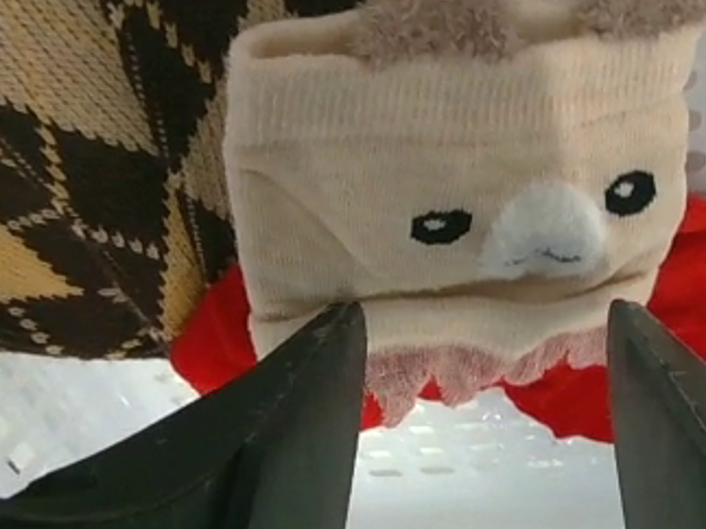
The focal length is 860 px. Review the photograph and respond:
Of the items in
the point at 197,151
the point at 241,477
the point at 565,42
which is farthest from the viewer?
the point at 197,151

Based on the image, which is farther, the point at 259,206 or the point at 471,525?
the point at 471,525

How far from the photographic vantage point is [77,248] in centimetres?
15.7

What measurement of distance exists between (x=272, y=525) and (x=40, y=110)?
0.264 feet

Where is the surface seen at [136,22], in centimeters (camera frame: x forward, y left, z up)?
(13.1, 3.2, 3.6)

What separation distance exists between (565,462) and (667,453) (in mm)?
149

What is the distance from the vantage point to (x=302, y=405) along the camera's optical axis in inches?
4.19

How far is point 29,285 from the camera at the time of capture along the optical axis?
0.545 ft

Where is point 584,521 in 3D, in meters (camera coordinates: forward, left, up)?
(0.244, -0.067, -0.074)

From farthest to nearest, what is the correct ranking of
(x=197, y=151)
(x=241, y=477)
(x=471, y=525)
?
(x=471, y=525) > (x=197, y=151) > (x=241, y=477)

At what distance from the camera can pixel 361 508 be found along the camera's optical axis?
0.270 m

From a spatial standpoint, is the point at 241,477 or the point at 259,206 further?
the point at 259,206

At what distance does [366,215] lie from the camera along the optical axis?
0.133 meters

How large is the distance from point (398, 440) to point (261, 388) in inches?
5.80

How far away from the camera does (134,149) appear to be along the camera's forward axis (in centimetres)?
14.2

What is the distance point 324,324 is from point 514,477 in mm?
137

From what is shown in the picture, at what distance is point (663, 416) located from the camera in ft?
0.323

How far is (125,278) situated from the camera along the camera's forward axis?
0.158m

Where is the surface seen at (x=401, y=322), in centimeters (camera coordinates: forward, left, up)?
(14.4, -0.8, -1.0)

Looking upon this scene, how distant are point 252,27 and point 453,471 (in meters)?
0.163

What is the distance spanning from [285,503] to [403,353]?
2.18 inches

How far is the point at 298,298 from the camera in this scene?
14.2 cm

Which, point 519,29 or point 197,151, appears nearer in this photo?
point 519,29
